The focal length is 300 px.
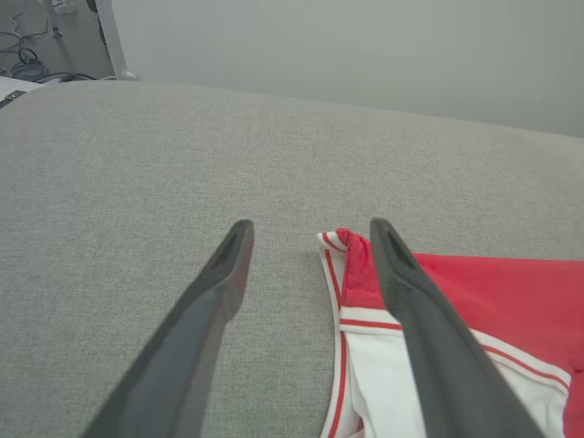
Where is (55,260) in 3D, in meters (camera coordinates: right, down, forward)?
(-0.177, 0.031, 0.222)

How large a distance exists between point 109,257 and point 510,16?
751mm

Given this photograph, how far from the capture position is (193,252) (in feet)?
0.779

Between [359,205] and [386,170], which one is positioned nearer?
[359,205]

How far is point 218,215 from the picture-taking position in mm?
261

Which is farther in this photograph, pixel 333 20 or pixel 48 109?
pixel 333 20

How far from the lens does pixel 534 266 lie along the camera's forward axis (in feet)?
0.867

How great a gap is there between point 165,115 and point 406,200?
291 millimetres

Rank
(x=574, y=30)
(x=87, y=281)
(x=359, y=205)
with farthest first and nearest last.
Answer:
(x=574, y=30) → (x=359, y=205) → (x=87, y=281)

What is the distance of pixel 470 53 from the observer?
578 mm

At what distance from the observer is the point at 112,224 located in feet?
0.803

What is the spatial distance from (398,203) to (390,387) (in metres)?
0.171

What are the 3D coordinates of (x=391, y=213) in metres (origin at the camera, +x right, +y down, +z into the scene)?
(0.098, -0.006, 0.288)

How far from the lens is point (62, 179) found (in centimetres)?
27.0

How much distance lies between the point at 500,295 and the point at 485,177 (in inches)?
6.63

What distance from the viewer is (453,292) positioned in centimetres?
23.3

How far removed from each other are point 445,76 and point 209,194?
604 mm

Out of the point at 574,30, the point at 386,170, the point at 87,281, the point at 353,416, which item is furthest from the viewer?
the point at 574,30

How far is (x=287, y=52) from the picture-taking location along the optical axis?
590mm

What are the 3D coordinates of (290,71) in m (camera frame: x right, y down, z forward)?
(-0.003, -0.315, 0.620)

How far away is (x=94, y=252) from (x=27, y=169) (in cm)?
13.3

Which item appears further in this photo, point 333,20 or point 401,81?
point 401,81

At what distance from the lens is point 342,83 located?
63.7cm
